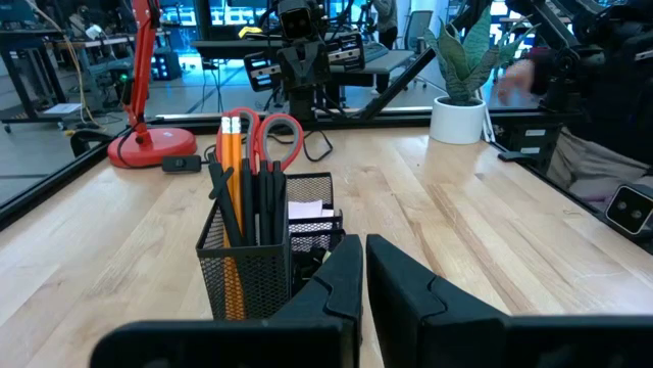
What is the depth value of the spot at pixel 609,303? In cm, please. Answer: 28.8 cm
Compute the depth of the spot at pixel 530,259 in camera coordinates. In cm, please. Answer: 34.0 cm
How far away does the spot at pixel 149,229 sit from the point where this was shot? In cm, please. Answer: 39.8 cm
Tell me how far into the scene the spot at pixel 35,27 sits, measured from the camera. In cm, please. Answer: 346.2 cm
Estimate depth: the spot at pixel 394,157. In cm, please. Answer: 58.8 cm
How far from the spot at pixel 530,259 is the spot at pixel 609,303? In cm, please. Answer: 7.1 cm
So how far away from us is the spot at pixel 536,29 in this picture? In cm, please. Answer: 72.7 cm
